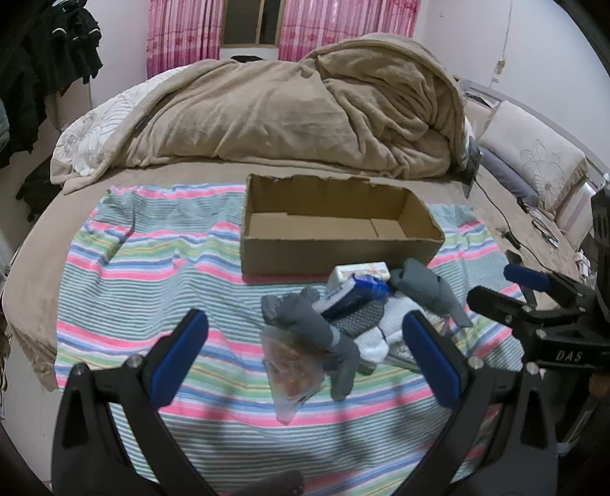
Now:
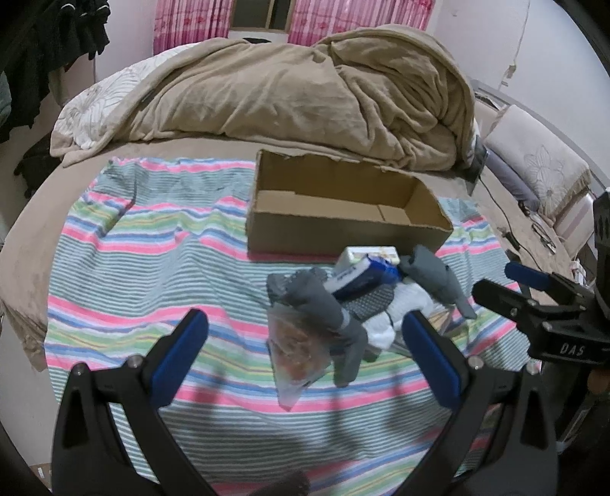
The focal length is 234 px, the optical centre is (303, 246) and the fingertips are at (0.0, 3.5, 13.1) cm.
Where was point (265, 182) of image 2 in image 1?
[257, 205]
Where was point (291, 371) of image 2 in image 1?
[287, 387]
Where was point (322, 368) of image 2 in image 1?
[316, 384]
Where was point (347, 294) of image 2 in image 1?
[337, 313]
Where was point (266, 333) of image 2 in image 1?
[262, 353]
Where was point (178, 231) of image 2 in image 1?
[176, 258]
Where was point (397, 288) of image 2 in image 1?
[388, 303]
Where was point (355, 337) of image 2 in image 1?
[347, 353]
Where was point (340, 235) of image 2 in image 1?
[330, 255]
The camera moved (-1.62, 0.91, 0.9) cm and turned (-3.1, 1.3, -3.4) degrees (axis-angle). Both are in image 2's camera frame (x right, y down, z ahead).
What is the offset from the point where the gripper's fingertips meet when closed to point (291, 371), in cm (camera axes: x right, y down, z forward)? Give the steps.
Match in image 1: (287, 387)
Lens distortion: too large to triangulate
Depth by eye ≈ 18.2 cm
Right of the camera ≈ -1.0 cm
Down from the camera ≈ 10.7 cm
Offset = (right, down, depth) - fingertips = (-1.0, 10.7, 18.2) - (0.0, 3.5, 13.1) = (-1.0, 7.2, 5.1) cm
If I closed now, would that point be between the fingertips? no
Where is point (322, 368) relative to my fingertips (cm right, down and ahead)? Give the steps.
Match in image 1: (316, 384)
Lens distortion: large, but it has little effect on this depth
Without the rotation = (316, 384) rotated by (3.1, -1.3, 3.4) degrees = (303, 368)
Disparity in x = 303 - 322 = -19 px
Pixels from centre = 303 - 303 = 0 px
Depth = (focal length · move right - pixels from centre · move ahead) / disparity = (234 · (-1.62) - 0 · 0.9) / (-19) = (-379.08 - 0) / (-19) = -379.08 / (-19) = 20.0 cm
Right of the camera ≈ 1.8 cm
Down from the camera ≈ 11.6 cm
Offset = (right, down, depth) - fingertips = (1.8, 11.6, 20.0) - (0.0, 3.5, 13.1) = (1.8, 8.1, 6.9) cm
If I closed now, would that point be between the fingertips? no
